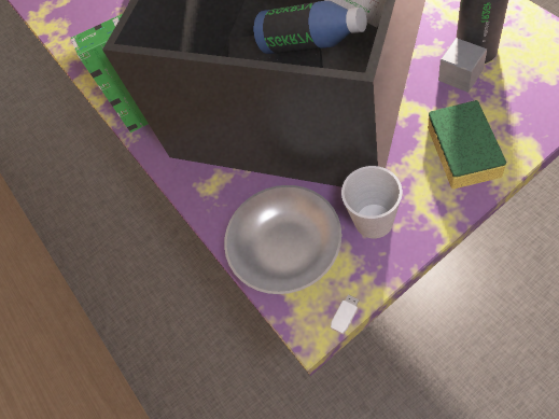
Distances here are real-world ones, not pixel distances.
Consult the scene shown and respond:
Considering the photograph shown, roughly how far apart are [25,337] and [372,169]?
2.428ft

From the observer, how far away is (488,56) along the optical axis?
0.786 meters

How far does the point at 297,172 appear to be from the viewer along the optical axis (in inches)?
29.41

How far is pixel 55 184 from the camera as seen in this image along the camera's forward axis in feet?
6.044

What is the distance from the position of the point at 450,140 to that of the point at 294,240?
23.1cm

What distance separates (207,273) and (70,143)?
0.697m

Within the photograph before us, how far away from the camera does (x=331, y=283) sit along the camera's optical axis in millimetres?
689

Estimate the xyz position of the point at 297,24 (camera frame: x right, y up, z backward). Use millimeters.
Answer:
(23, 233, -714)

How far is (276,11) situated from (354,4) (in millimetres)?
103

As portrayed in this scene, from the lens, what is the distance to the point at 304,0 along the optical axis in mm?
914

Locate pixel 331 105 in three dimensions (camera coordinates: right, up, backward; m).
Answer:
(0.054, 0.109, -0.594)

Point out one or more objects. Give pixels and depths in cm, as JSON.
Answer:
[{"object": "cube", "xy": [462, 65], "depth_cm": 74.7}, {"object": "plug", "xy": [345, 315], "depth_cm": 66.0}]

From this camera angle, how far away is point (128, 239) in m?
1.701

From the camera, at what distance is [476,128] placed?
710 mm

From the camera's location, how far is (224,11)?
87.3 centimetres
